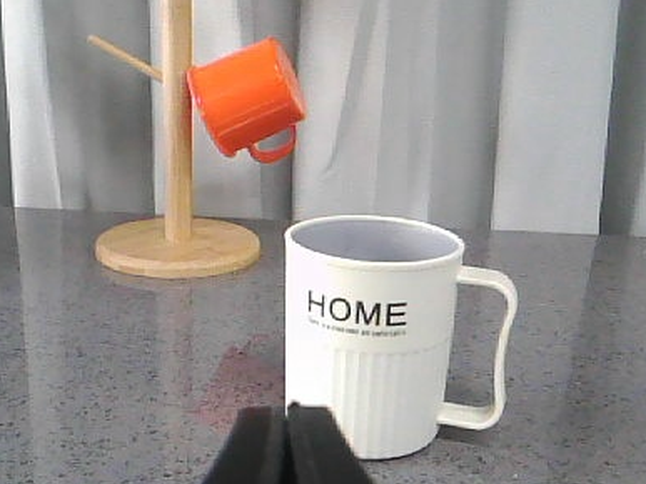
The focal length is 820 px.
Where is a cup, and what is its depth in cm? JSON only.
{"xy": [371, 296], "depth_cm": 34.7}
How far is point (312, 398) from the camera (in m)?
0.37
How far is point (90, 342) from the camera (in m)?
0.49
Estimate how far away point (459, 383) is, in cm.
45.8
